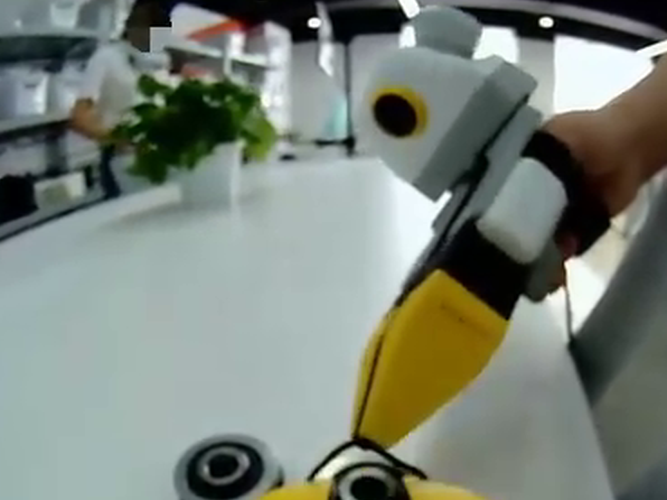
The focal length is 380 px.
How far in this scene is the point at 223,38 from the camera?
3.141 metres

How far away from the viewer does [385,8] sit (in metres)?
4.598

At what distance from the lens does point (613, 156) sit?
149mm

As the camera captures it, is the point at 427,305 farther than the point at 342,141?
No

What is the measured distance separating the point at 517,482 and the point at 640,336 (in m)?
0.134

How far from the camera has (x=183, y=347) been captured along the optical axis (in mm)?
244

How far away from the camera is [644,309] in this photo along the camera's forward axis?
18.0cm

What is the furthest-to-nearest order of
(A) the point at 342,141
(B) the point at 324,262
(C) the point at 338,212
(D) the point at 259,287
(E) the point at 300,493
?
(A) the point at 342,141 → (C) the point at 338,212 → (B) the point at 324,262 → (D) the point at 259,287 → (E) the point at 300,493

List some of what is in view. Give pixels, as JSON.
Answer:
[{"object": "rubber ring", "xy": [355, 450]}]

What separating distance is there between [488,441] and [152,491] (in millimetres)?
154

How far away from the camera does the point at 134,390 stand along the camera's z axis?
0.645 feet

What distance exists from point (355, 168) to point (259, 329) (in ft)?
3.629

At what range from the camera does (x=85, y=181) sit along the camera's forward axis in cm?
225.8

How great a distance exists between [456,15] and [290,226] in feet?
1.413

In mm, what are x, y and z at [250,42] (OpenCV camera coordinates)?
(-950, -2359, 3811)

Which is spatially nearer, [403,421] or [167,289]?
[403,421]

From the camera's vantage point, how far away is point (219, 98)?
71.6cm

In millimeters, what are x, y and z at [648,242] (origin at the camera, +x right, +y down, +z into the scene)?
(199, -13, 186)
